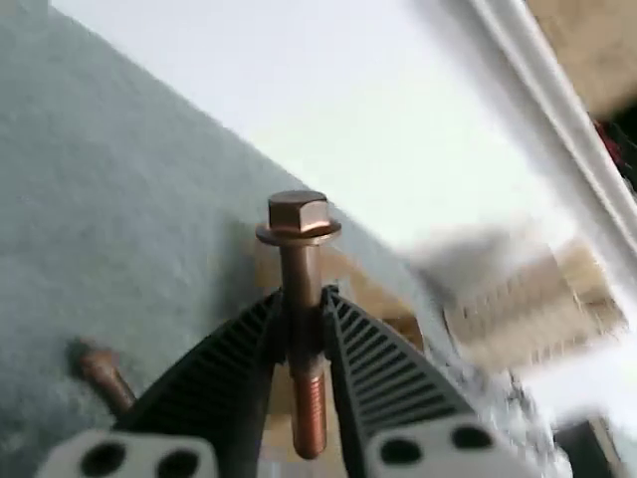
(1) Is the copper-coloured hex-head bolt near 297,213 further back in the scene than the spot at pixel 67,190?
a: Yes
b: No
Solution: b
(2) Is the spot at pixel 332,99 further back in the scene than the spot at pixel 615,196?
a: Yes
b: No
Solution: b
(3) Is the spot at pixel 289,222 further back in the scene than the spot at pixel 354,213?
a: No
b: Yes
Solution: a
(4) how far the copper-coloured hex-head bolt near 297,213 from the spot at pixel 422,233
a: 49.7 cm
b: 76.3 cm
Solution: a
